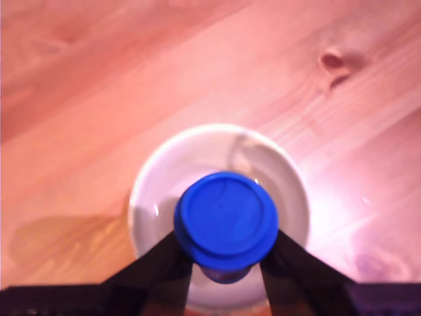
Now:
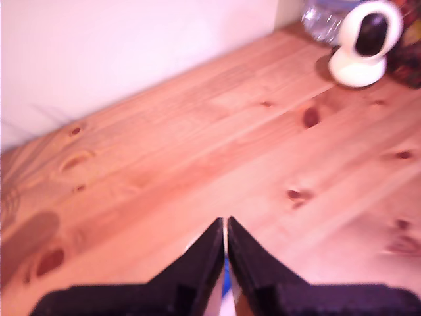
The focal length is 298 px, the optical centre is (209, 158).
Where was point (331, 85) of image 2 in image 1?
out of view
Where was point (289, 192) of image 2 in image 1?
[326, 58]
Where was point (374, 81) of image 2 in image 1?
out of view
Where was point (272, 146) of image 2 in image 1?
out of view
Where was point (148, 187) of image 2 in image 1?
[83, 42]
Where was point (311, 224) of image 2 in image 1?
[357, 113]
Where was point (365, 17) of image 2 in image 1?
out of view
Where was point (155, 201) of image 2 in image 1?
[97, 69]
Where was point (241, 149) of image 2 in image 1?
out of view
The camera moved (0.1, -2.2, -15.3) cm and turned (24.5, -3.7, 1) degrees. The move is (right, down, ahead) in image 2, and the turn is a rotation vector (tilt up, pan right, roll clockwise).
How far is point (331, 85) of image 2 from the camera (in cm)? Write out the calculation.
Match in image 1: out of view, so can't triangulate
Estimated depth ≈ 50.2 cm
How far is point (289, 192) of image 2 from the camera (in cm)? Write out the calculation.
Match in image 1: (326, 58)
Lens distortion: small
Without the rotation = (326, 58) rotated by (-24.5, 3.7, -1) degrees = (342, 186)
Shift in x = 342 - 289 = 53 px
Pixels from centre = 342 - 209 = 133 px
Depth = (focal length × move right - pixels from centre × move ahead) / shift = (298 × 0.1 - 133 × (-15.3)) / 53 = (29.8 - (-2034.9)) / 53 = 2064.7 / 53 = 39.0 cm
